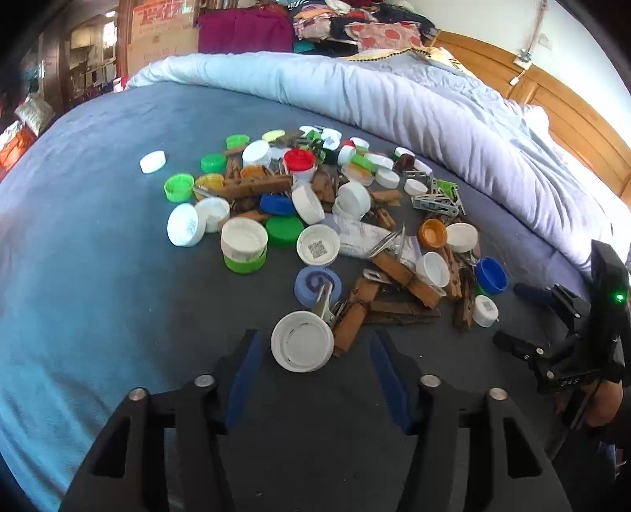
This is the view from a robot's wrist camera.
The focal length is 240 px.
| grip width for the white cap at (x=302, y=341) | 3.2 centimeters |
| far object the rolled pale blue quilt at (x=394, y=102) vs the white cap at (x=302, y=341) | the rolled pale blue quilt |
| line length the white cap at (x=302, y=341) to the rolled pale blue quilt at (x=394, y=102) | 39.4 centimeters |
